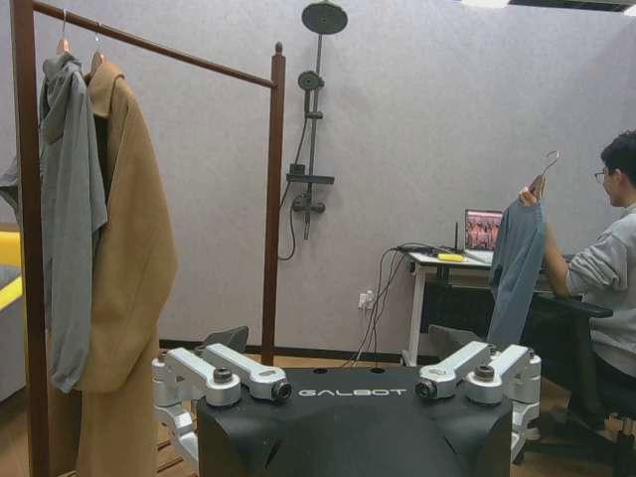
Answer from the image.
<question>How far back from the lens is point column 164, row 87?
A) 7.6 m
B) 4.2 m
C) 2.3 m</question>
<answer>C) 2.3 m</answer>
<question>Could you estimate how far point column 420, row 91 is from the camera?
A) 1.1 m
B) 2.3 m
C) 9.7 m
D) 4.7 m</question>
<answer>B) 2.3 m</answer>
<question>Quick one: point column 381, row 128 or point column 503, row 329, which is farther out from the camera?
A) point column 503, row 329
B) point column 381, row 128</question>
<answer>B) point column 381, row 128</answer>
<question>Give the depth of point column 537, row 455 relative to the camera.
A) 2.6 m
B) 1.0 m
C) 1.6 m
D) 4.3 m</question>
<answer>C) 1.6 m</answer>
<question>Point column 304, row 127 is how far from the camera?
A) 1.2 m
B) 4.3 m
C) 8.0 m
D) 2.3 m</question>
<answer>D) 2.3 m</answer>
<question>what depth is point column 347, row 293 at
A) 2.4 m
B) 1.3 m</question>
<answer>A) 2.4 m</answer>
